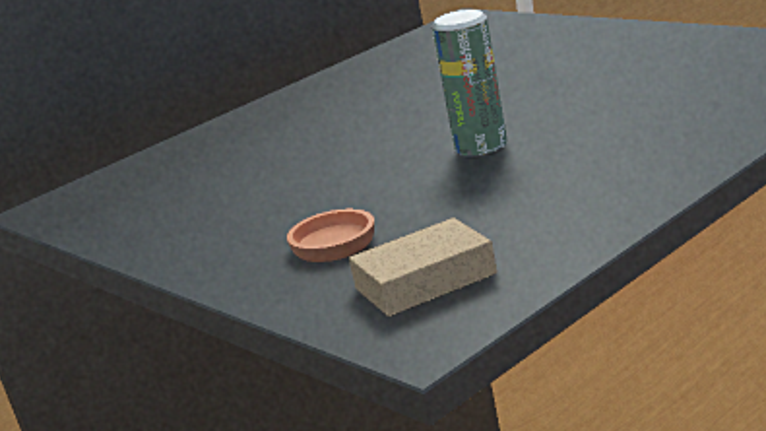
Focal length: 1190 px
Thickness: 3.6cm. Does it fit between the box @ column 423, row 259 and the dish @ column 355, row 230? yes
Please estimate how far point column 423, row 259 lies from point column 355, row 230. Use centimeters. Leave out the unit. 15.3
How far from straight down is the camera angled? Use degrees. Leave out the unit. 67
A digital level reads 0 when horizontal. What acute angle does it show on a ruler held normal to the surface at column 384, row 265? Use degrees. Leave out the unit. 90
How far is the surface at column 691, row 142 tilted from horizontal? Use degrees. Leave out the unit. 0
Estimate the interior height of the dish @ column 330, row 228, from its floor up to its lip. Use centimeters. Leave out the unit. 1.2
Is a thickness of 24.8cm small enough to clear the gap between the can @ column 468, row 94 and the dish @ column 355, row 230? no
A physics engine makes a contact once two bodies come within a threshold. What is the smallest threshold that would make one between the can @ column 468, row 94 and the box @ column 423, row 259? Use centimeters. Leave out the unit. 19.6
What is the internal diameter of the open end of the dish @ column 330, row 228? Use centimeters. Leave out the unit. 6.7
